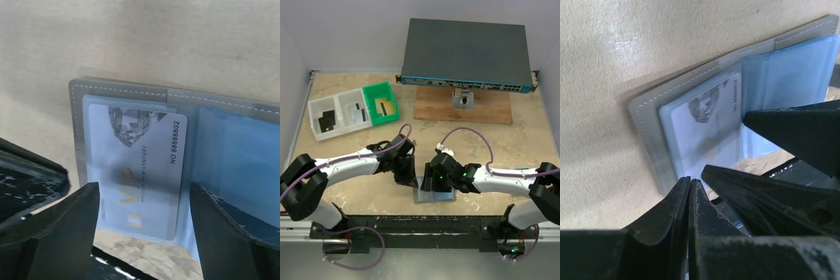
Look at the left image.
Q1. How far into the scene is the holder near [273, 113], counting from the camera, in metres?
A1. 0.119 metres.

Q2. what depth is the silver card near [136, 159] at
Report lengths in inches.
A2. Looks like 6.0 inches.

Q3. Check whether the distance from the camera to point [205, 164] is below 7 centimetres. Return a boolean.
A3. False

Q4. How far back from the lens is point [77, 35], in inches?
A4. Around 6.1 inches.

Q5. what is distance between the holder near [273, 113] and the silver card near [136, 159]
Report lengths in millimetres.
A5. Roughly 75 millimetres in a straight line.

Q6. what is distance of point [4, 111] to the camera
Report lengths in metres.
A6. About 0.213 metres from the camera.

